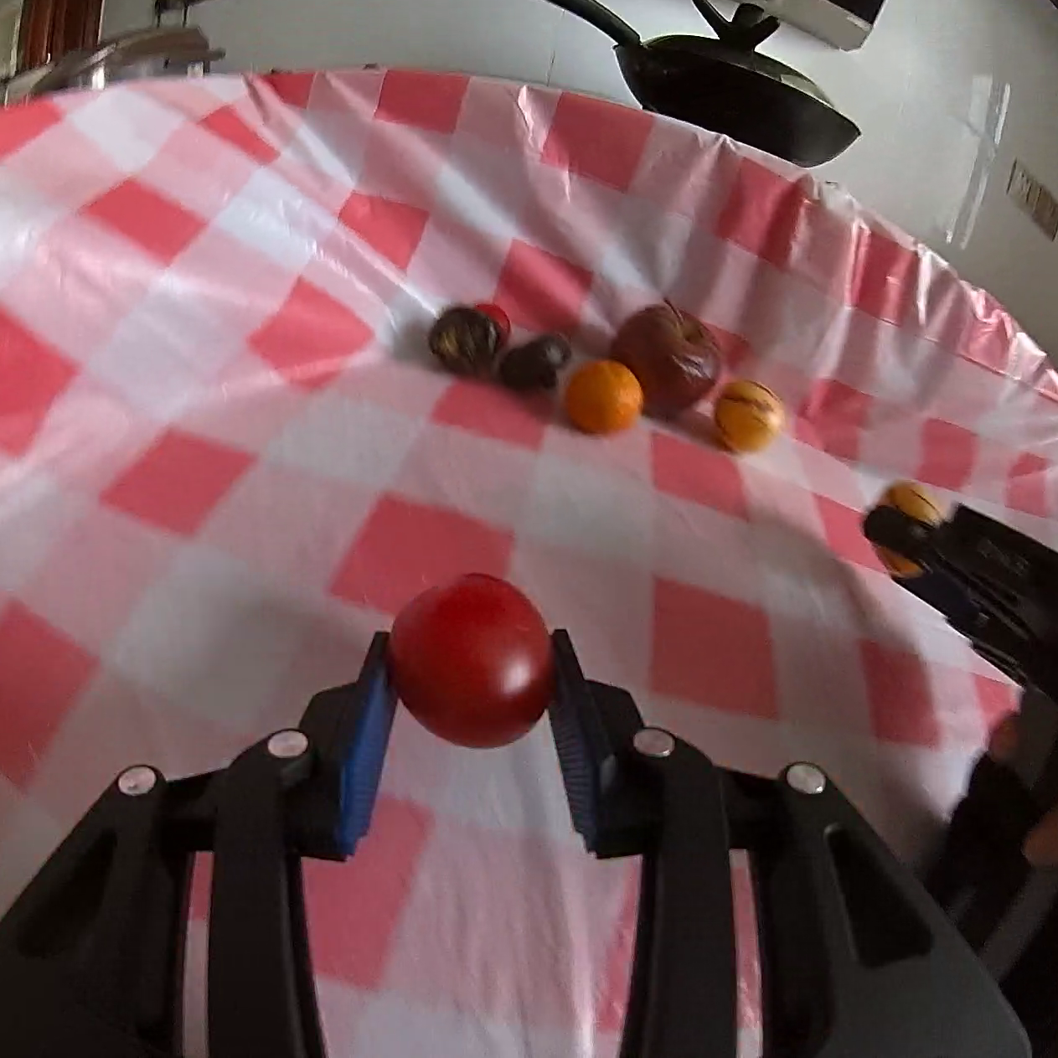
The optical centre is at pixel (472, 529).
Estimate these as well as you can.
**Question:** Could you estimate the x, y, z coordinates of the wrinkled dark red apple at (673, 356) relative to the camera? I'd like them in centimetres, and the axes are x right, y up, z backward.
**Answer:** (10.6, 8.7, -24.9)

